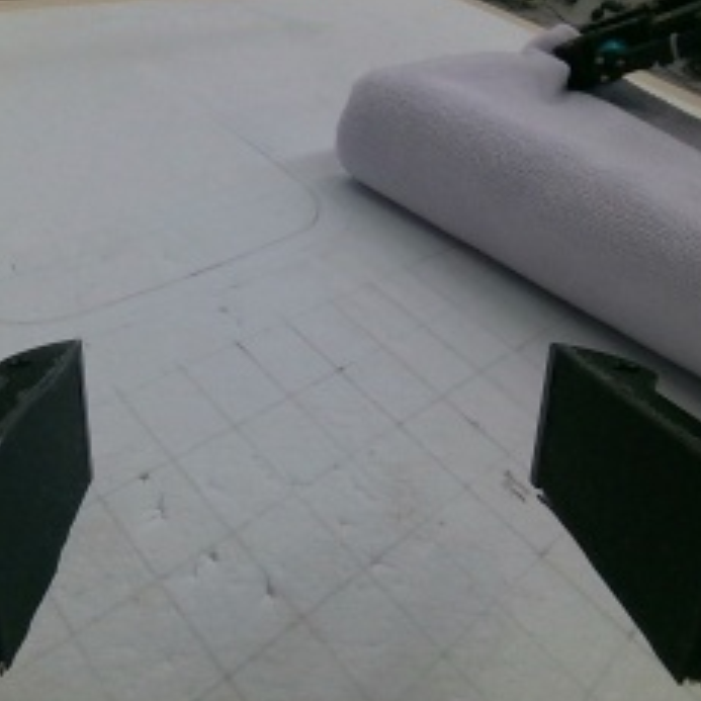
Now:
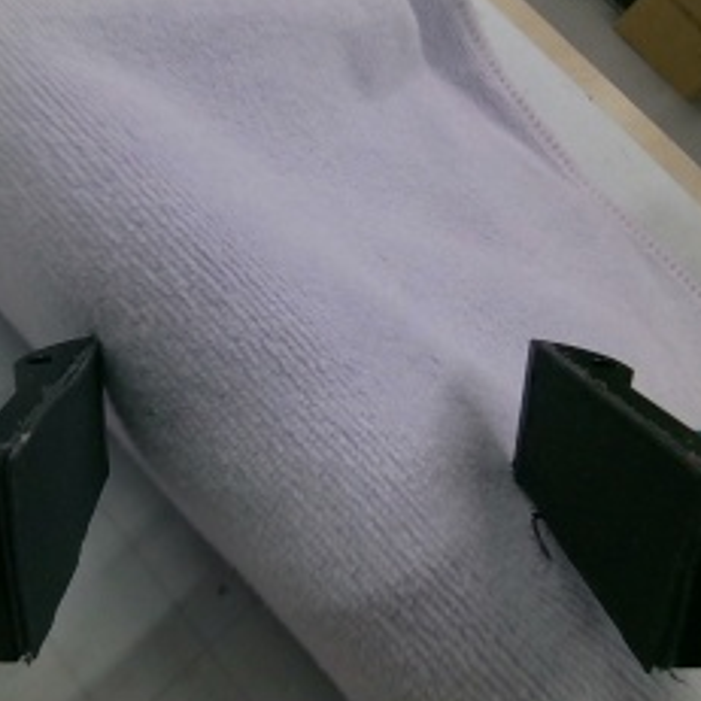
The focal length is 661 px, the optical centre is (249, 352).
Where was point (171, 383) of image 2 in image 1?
[515, 196]
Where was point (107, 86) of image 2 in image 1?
[458, 94]
